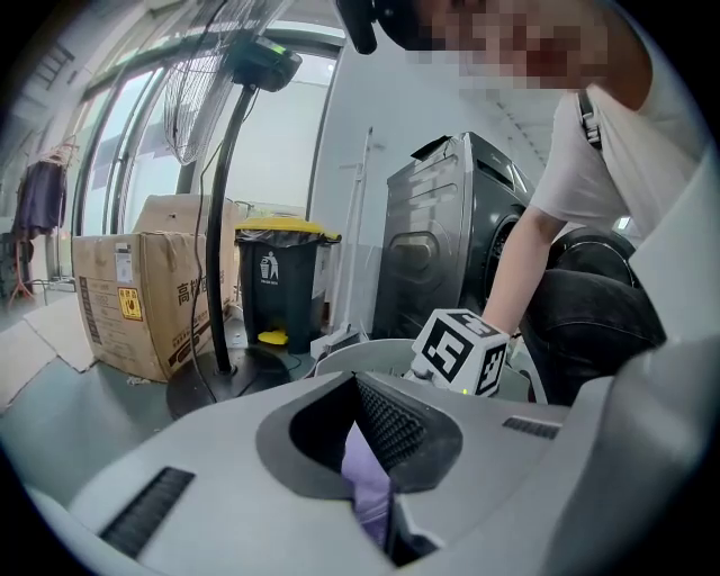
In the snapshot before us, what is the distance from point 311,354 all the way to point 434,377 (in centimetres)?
62.4

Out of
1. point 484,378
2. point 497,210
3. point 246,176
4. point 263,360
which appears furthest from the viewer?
point 246,176

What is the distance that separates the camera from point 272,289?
24.55 inches

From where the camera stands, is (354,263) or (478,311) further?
(354,263)

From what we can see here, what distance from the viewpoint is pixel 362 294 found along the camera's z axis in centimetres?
84.9

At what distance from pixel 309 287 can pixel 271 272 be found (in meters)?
0.157

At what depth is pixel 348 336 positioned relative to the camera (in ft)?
2.210

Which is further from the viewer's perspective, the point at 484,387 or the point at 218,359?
the point at 218,359

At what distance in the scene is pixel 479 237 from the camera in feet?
1.229

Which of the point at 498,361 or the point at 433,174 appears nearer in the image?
the point at 498,361

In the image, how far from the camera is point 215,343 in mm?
384

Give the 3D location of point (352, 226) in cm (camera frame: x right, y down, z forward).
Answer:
(-2.1, -24.9, 65.1)

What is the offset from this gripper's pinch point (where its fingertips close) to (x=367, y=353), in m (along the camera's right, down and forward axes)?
(0.008, 0.058, 0.171)

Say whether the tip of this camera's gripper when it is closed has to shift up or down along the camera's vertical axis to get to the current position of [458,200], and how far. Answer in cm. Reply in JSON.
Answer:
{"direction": "up", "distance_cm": 28.7}

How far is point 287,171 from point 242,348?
1.151 m

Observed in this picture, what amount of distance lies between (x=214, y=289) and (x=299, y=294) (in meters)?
0.304

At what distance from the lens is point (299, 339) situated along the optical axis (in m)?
0.671

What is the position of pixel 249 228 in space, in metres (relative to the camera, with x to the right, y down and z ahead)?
(-0.391, -0.217, 0.532)

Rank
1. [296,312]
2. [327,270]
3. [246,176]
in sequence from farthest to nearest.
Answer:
[246,176] → [327,270] → [296,312]

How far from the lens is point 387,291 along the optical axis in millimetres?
750

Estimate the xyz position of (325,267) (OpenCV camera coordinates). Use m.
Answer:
(-0.148, -0.101, 0.767)

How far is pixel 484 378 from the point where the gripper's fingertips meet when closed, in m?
0.110

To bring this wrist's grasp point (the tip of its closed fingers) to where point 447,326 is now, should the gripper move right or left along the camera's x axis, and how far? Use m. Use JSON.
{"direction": "right", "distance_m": 0.078}

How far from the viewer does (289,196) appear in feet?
3.461

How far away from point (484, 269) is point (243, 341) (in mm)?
963

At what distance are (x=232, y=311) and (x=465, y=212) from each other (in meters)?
1.152

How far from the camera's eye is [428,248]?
503 mm
